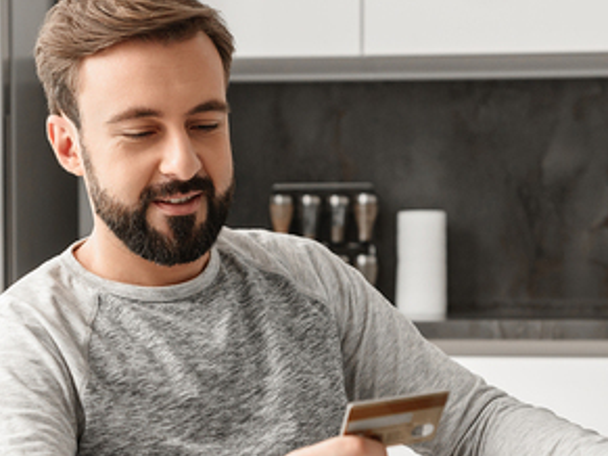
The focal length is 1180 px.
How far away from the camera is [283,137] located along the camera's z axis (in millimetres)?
3117

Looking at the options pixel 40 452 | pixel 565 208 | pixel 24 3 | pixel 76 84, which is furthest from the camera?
pixel 565 208

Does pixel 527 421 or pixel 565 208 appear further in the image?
pixel 565 208

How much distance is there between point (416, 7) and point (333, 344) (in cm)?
148

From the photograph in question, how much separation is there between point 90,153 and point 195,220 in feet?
0.45

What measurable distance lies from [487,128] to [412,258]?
436 millimetres

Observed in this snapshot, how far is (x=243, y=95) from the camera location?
311cm

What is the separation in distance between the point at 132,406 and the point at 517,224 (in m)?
2.04

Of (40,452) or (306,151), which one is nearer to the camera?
(40,452)

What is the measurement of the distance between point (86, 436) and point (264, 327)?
0.81 ft

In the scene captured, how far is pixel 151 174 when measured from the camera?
4.04ft

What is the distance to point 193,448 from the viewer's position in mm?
1177

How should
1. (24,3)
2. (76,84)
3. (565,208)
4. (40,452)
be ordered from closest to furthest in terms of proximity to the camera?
(40,452)
(76,84)
(24,3)
(565,208)

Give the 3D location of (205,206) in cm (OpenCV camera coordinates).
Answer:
(-10, -2, 126)

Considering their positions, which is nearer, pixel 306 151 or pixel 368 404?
pixel 368 404

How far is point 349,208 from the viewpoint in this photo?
9.96ft

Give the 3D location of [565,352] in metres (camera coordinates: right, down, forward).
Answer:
(0.54, 0.26, 2.45)

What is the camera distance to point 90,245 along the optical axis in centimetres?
132

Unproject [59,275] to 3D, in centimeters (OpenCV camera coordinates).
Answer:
(-27, 5, 128)

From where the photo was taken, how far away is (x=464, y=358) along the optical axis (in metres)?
2.46

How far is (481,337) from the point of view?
2465mm

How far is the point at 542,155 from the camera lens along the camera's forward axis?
3067 mm

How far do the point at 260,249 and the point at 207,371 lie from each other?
0.76 feet
